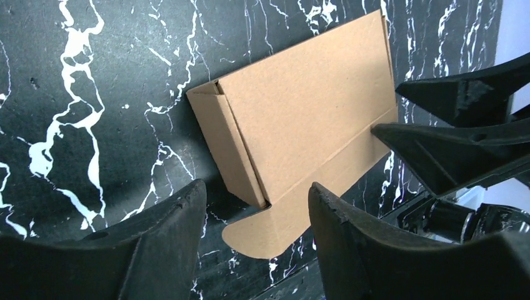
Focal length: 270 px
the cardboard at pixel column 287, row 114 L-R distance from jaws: right by 2.2 cm
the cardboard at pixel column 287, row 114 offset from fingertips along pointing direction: 6.0 cm
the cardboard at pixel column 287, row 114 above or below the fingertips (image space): above
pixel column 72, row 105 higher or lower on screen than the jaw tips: higher
